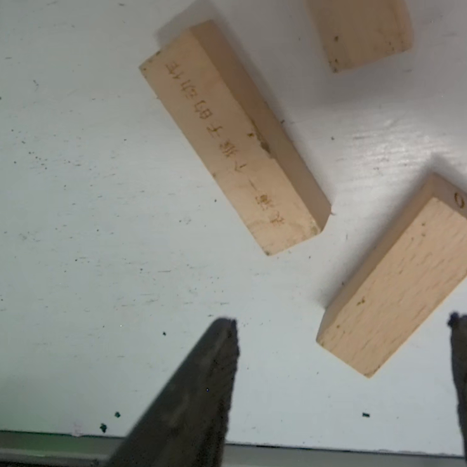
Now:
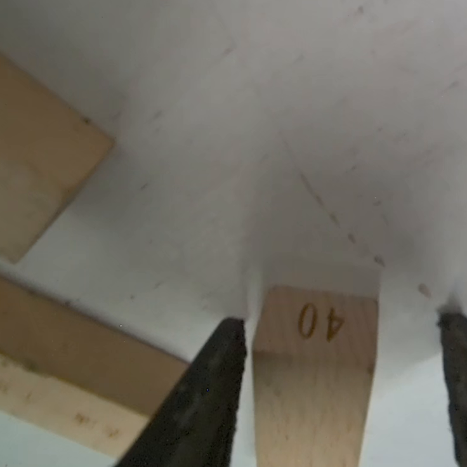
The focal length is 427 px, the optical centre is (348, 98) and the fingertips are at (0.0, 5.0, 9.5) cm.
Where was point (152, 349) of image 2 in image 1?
[314, 181]
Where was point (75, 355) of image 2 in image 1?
[285, 155]
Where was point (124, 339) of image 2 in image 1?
[302, 165]
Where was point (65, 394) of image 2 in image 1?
[272, 176]
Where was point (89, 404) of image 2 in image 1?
[282, 191]
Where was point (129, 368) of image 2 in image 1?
[304, 183]
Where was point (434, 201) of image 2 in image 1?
out of view
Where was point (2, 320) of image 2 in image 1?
[254, 108]
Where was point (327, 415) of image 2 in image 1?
[442, 264]
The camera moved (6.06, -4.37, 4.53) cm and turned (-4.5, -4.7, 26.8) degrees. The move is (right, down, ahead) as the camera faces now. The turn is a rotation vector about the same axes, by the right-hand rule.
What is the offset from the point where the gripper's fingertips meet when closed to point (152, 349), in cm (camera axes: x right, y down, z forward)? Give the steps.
In image 1: (314, 181)
Lens distortion: small
Without the rotation = (314, 181) rotated by (4.5, 4.7, -26.8) degrees = (381, 146)
Shift in x = 381 - 152 = 229 px
Pixels from centre = 381 - 348 = 33 px
Depth = (focal length * move right - pixels from centre * move ahead) / shift = (427 * 6.06 - 33 * 4.53) / 229 = (2587.62 - 149.49) / 229 = 2438.13 / 229 = 10.6 cm
Right of the camera ≈ -4.9 cm
Down from the camera ≈ 5.8 cm
Offset = (right, down, depth) - fingertips = (-4.9, 5.8, 10.6) - (0.0, 5.0, 9.5) = (-4.9, 0.8, 1.1) cm
Between the fingers? maybe
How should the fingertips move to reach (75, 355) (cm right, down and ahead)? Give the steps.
In image 1: (285, 155)
Lens distortion: small
Without the rotation = (285, 155) rotated by (4.5, 4.7, -26.8) degrees = (344, 136)
Shift in x = 344 - 75 = 269 px
Pixels from centre = 344 - 348 = -4 px
Depth = (focal length * move right - pixels from centre * move ahead) / shift = (427 * 6.06 - (-4) * 4.53) / 269 = (2587.62 - (-18.12)) / 269 = 2605.74 / 269 = 9.7 cm
Right of the camera ≈ -6.2 cm
Down from the camera ≈ 5.5 cm
Offset = (right, down, depth) - fingertips = (-6.2, 5.5, 9.7) - (0.0, 5.0, 9.5) = (-6.2, 0.5, 0.2) cm
Between the fingers? no
